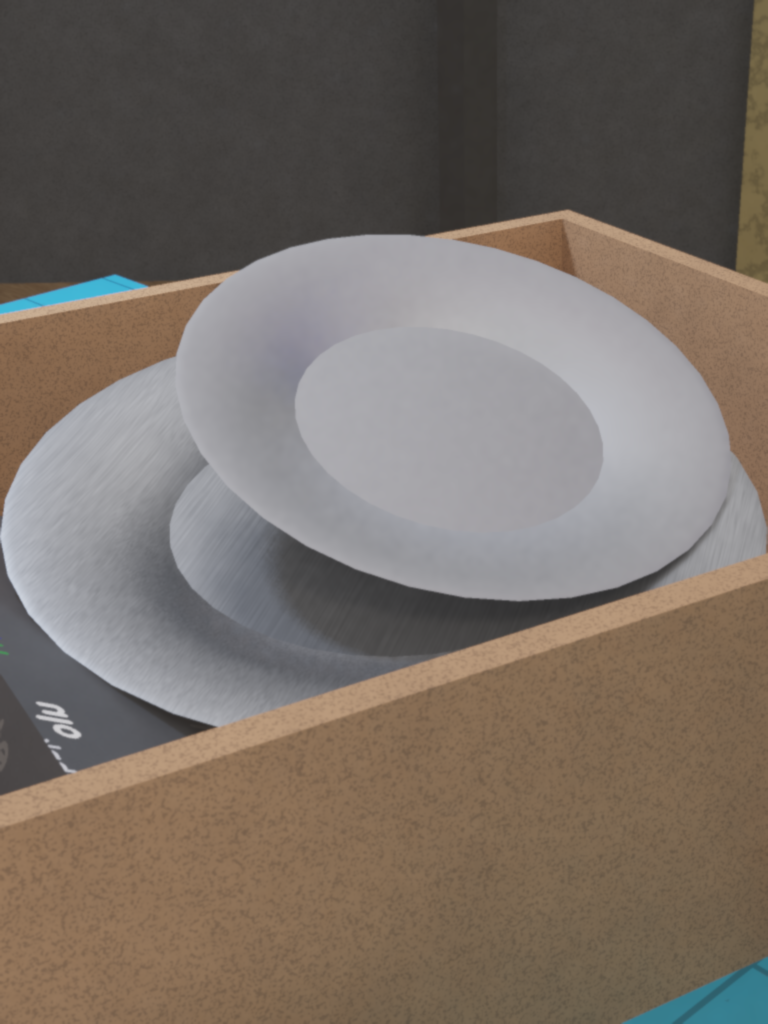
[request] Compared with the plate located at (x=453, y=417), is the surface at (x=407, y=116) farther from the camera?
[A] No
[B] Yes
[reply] [B]
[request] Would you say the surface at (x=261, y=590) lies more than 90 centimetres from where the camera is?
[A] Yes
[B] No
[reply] [B]
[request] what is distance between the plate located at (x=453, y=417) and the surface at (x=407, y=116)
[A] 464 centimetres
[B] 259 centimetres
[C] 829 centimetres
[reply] [B]
